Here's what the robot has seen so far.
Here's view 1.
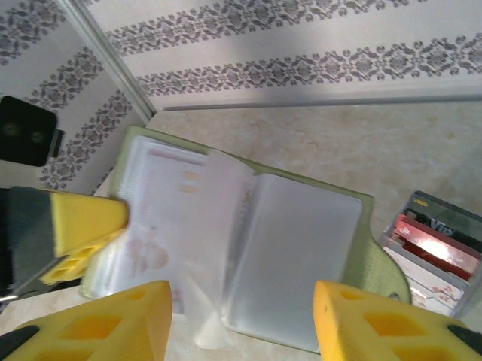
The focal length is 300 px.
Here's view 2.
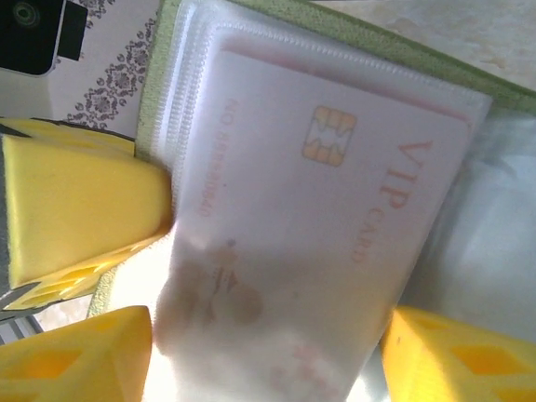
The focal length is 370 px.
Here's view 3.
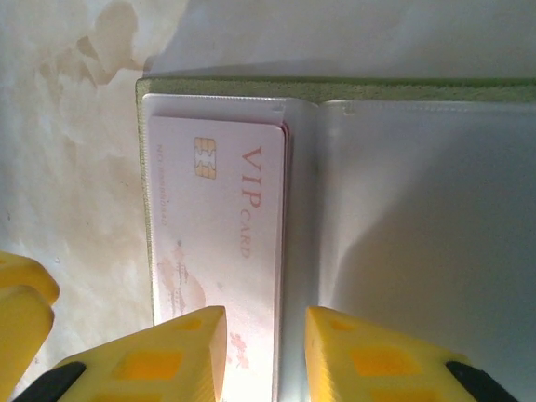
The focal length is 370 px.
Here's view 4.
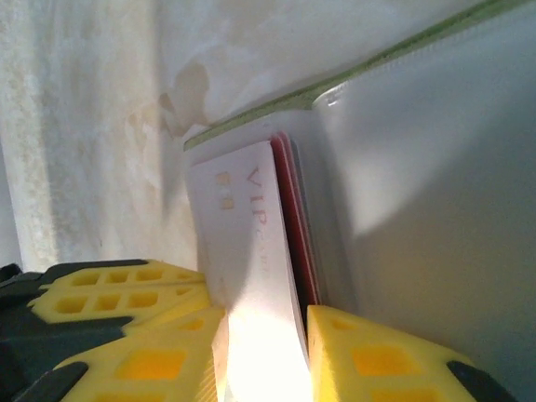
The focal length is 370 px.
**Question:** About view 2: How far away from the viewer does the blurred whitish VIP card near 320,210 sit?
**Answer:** 8.0 centimeters

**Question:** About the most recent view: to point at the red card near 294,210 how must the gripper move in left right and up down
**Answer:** right by 0.7 centimeters / up by 2.6 centimeters

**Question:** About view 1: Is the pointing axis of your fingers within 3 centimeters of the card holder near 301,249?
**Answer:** no

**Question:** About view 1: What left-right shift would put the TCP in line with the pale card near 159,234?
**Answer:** left by 4.7 centimeters

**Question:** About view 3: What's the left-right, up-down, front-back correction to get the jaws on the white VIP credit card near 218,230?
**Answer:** left by 1.4 centimeters / up by 1.3 centimeters / forward by 2.4 centimeters

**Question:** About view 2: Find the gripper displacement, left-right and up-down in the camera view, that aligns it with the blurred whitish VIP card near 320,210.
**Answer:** right by 1.2 centimeters / up by 3.3 centimeters

